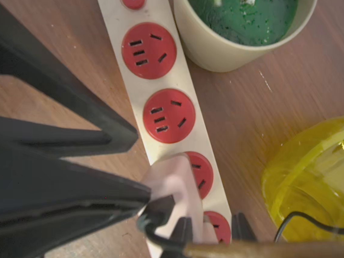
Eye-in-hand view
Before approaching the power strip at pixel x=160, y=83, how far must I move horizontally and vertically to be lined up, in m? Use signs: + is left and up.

0.032, 0.037

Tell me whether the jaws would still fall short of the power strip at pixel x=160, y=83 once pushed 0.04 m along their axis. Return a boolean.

true

